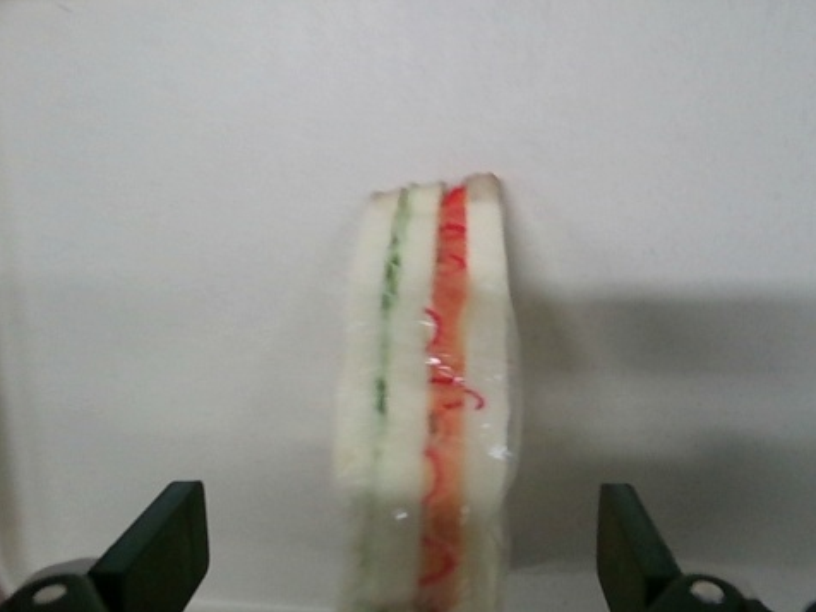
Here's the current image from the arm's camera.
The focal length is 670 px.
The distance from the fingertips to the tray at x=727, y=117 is 16.3cm.
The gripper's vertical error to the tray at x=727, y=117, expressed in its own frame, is 9.6cm up.
